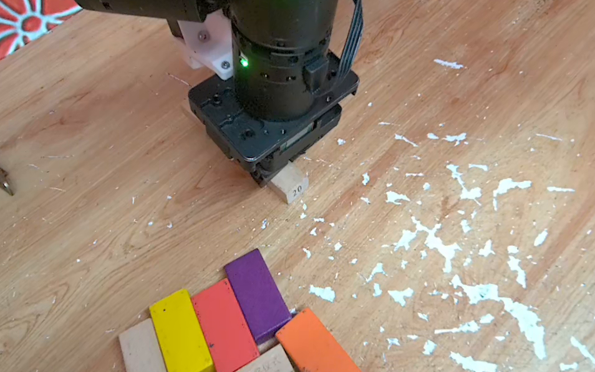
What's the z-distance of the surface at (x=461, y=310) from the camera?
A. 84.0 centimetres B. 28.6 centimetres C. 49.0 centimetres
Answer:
B. 28.6 centimetres
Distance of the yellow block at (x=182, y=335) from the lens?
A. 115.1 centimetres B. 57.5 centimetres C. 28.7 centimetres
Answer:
C. 28.7 centimetres
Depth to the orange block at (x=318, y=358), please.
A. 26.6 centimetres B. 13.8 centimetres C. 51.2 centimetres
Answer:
A. 26.6 centimetres
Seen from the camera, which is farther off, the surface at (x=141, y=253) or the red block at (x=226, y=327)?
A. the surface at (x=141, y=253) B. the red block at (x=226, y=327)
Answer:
A. the surface at (x=141, y=253)
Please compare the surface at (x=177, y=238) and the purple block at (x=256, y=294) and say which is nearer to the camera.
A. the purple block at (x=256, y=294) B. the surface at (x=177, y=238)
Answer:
A. the purple block at (x=256, y=294)
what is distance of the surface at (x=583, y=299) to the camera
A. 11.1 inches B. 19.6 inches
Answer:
A. 11.1 inches
